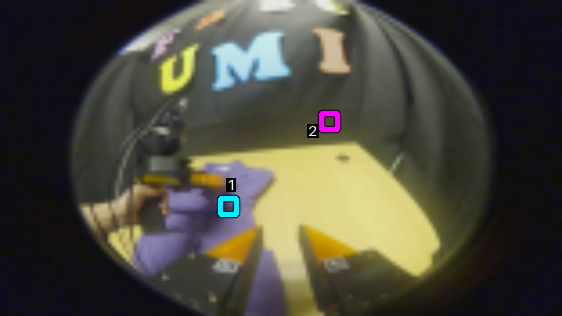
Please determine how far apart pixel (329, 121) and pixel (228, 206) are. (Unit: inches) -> roughly 21.6 inches
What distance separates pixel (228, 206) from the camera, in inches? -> Its depth is about 13.0 inches.
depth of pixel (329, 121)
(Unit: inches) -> Maybe 22.8 inches.
